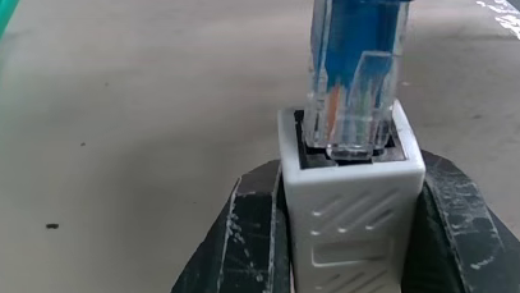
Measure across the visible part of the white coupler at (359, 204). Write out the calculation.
Actual size: about 2.0 cm
Opposite edges: (287, 211), (416, 200)
Size in the image = sqrt((416 - 287)^2 + (211 - 200)^2) = 129 px
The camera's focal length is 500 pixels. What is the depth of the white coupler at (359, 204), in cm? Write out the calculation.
Distance = focal length * actual size / size in the image = 500 * 2.0 / 129 = 7.8 cm
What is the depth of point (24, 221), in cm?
15.4
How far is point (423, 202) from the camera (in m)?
0.08
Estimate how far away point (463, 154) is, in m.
0.19
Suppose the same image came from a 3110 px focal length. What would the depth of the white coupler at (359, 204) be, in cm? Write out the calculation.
Distance = focal length * actual size / size in the image = 3110 * 2.0 / 129 = 48.2 cm
